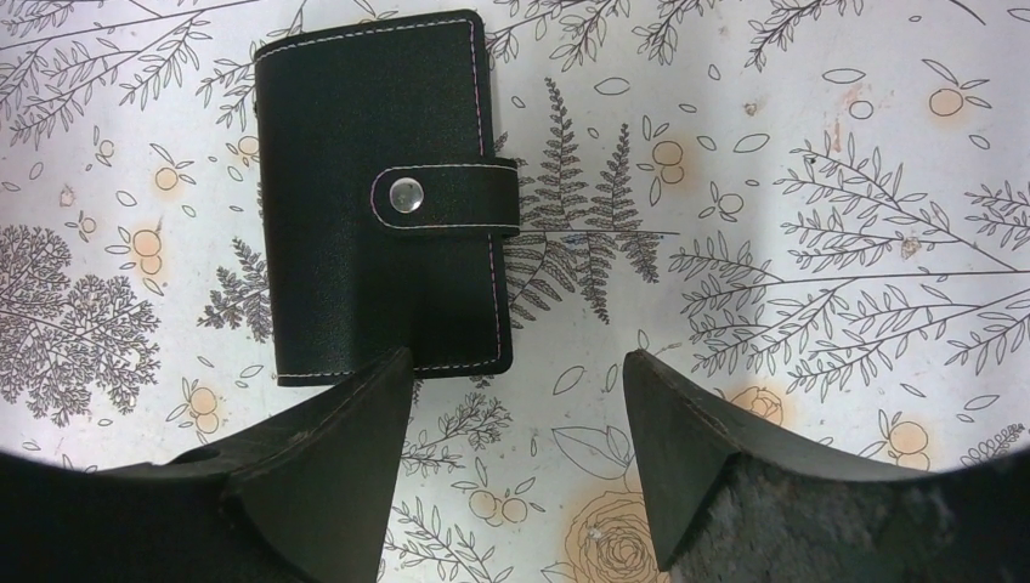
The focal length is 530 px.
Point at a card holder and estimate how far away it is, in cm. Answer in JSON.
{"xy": [391, 188], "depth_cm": 14.6}
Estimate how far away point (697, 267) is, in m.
0.16
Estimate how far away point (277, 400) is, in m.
0.18
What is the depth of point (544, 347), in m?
0.17
